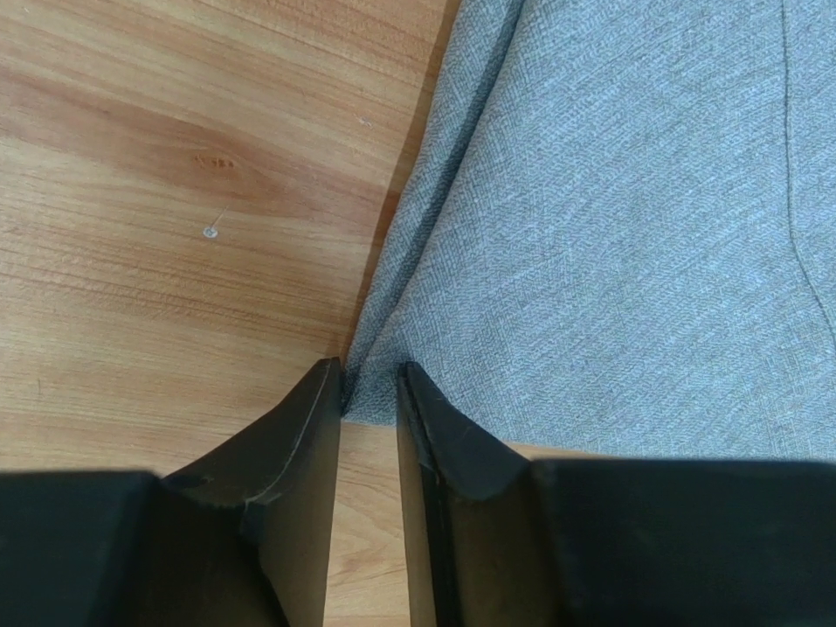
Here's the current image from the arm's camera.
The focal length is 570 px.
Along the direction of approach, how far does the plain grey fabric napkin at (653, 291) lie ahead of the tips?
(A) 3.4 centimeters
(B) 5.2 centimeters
(A)
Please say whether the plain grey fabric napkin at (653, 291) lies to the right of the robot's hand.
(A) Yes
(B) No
(A)
